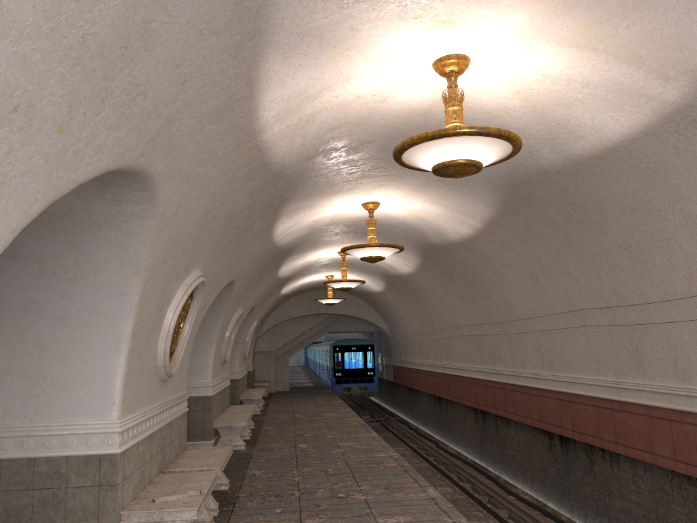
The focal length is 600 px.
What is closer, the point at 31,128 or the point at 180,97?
the point at 31,128

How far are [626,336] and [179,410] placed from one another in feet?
18.4

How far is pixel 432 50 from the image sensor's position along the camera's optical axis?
465 centimetres

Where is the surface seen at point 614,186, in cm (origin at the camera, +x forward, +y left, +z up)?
(608, -268, 76)

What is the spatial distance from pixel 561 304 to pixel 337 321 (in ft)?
58.4

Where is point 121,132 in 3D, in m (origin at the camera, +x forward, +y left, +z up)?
(3.06, 1.15, 0.65)

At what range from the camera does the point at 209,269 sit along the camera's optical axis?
23.8 ft

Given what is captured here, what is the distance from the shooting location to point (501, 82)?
5196mm

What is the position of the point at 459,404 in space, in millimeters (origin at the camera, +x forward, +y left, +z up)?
(15356, -2831, -3628)

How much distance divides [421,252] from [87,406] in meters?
8.62

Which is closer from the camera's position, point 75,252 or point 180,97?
point 180,97

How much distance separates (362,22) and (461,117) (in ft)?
3.98

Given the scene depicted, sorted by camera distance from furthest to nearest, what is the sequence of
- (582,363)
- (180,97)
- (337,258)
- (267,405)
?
1. (267,405)
2. (337,258)
3. (582,363)
4. (180,97)

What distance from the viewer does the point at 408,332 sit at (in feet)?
66.6

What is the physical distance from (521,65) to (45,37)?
3.78m

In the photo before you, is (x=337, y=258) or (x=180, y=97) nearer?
(x=180, y=97)

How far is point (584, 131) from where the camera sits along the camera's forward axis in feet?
18.3

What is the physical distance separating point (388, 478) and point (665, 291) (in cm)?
417

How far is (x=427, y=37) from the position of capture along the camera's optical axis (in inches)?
174

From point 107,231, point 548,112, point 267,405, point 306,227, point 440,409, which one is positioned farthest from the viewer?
point 267,405

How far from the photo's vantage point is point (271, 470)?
28.9 feet

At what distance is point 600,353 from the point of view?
26.7ft

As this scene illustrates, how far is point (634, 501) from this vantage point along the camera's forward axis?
7.62 meters
